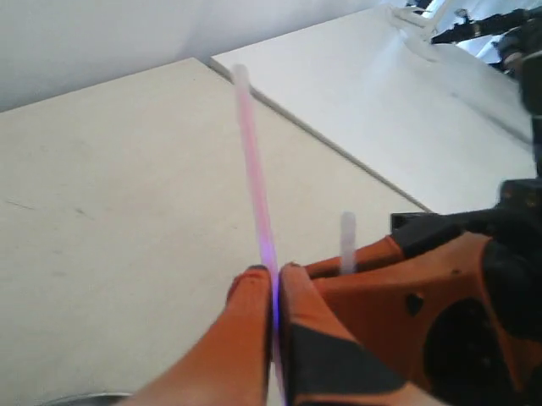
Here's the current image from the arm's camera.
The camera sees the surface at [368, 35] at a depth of 114.3 cm.
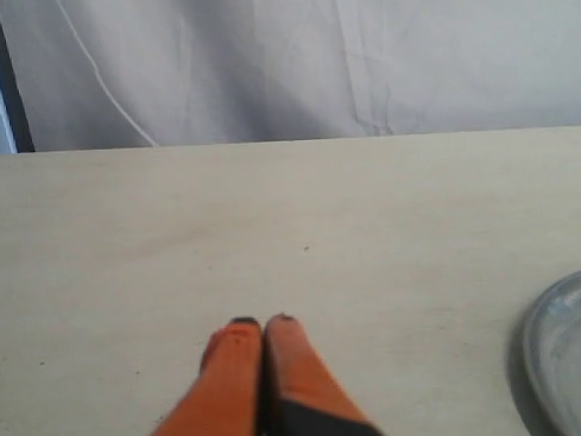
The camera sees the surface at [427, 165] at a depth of 62.2 cm.
